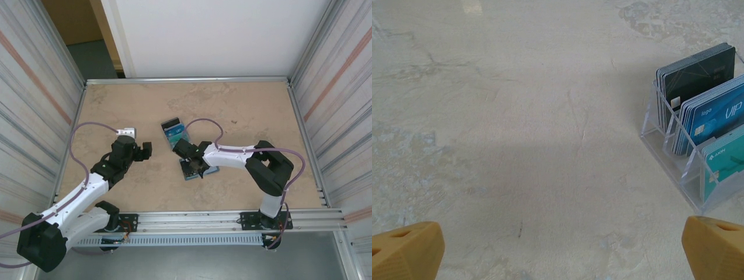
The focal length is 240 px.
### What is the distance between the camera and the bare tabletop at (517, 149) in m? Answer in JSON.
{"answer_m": 0.245}

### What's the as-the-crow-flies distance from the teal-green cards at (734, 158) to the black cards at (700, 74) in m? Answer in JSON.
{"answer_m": 0.081}

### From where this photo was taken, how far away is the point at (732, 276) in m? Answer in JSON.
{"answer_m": 0.069}

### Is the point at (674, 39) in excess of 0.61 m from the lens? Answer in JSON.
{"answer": false}

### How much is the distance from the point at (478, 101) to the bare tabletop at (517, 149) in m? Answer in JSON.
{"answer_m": 0.074}

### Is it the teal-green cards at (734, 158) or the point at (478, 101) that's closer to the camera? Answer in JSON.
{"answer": "teal-green cards at (734, 158)"}

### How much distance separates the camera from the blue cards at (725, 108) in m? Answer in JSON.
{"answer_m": 0.217}

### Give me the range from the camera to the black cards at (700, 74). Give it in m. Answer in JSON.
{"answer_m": 0.216}

